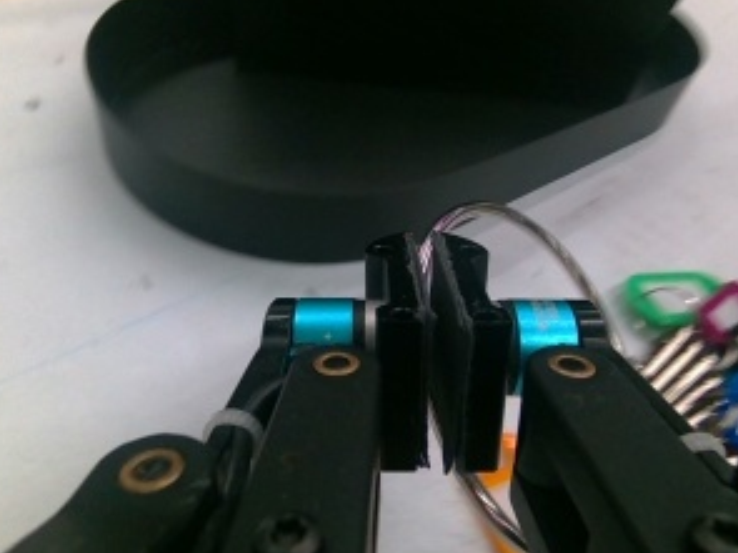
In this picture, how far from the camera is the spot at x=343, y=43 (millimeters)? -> Around 238 millimeters.
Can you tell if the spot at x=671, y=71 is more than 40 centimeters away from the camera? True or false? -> false
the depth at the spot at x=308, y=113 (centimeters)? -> It's about 23.0 centimeters away.
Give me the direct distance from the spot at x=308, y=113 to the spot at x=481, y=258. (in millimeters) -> About 153 millimeters, straight-line.
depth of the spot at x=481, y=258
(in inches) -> The spot at x=481, y=258 sits about 3.9 inches away.
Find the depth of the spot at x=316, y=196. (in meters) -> 0.155 meters or so.
